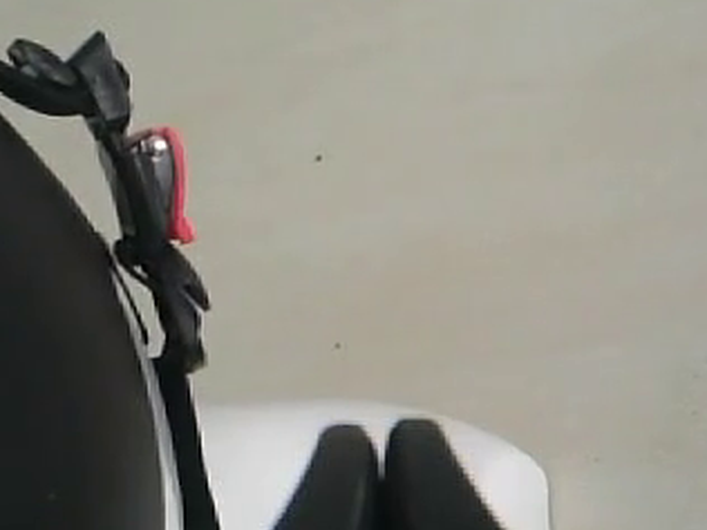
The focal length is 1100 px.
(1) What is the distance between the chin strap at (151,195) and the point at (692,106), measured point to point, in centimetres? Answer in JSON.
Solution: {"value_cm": 25.8}
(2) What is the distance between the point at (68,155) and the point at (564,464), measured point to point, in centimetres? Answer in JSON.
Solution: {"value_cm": 36.0}
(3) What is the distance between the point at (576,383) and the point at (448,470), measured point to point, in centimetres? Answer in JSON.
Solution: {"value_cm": 32.1}
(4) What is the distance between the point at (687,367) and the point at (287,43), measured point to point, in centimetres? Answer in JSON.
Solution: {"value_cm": 27.5}
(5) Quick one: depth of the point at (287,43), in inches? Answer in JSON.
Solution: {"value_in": 22.2}
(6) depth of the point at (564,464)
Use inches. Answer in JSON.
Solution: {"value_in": 16.1}
